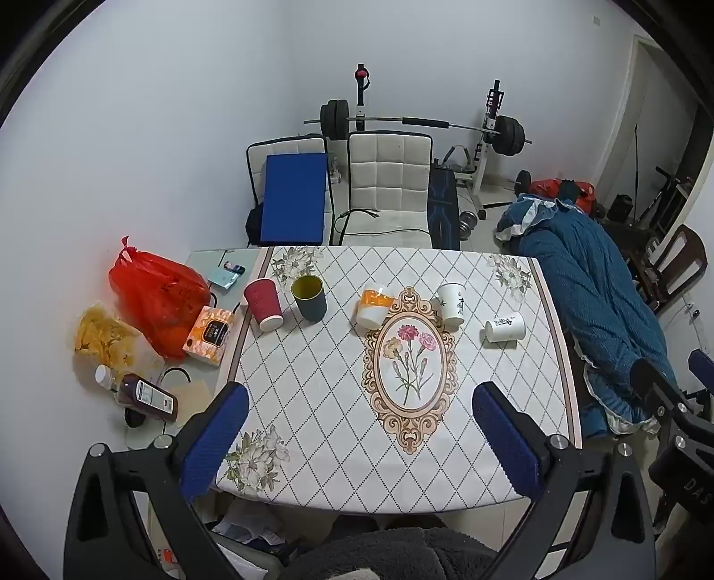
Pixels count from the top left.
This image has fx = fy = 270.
Tell me whether the bottle has to head closer to the camera or farther from the camera to reach the red paper cup at [261, 292]. Answer in JSON.
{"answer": "farther"}

For moving the bottle to the red paper cup at [261, 292], state the direction in the image: up or down. Answer in JSON.
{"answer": "up"}

one word, left or right: which side of the bottle is the orange-and-white cup at [378, 299] on in the picture? Answer in JSON.
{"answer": "right"}

In the picture, would the orange-and-white cup at [378, 299] be moved right or left to get to the red plastic bag at [162, 295]? Answer in JSON.
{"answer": "left"}

Is the orange-and-white cup at [378, 299] on the right-hand or left-hand side of the red paper cup at [261, 292] in this picture? Answer in JSON.
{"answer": "right"}

Direction in the image for moving the orange-and-white cup at [378, 299] to the bottle? Answer up or down. Answer in JSON.
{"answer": "down"}

Check this for me: is the orange-and-white cup at [378, 299] narrower than 5 centimeters? Answer in JSON.
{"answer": false}

